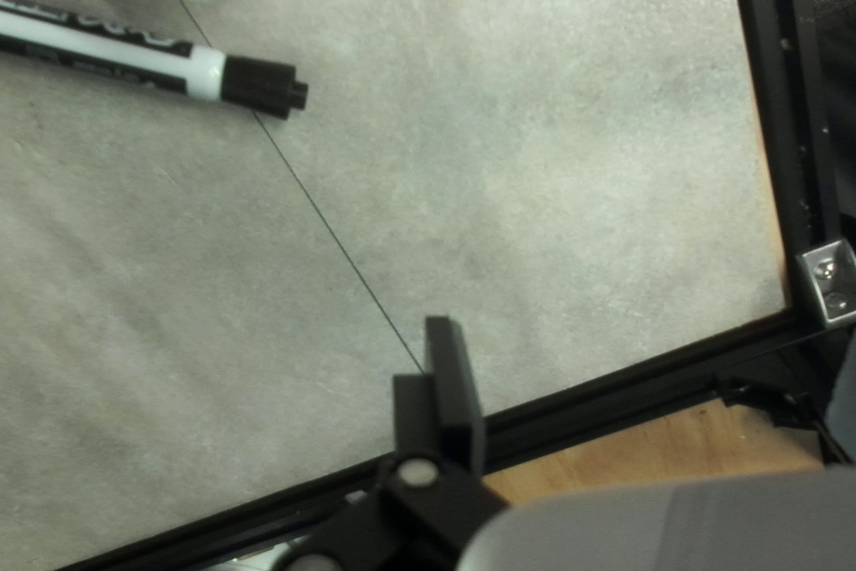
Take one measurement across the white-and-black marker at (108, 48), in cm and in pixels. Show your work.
True size ~ 1.5 cm
Edges: (102, 75), (114, 25)
Apparent size = sqrt((114 - 102)**2 + (75 - 25)**2) = 51 px
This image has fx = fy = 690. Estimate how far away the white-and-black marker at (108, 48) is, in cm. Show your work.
Distance = focal length * true size / apparent size = 690 * 1.5 / 51 = 20.3 cm
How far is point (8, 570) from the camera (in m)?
0.382
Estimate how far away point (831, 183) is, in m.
0.270
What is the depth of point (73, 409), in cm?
31.3
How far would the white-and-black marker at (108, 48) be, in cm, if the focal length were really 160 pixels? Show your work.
Distance = focal length * true size / apparent size = 160 * 1.5 / 51 = 4.7 cm
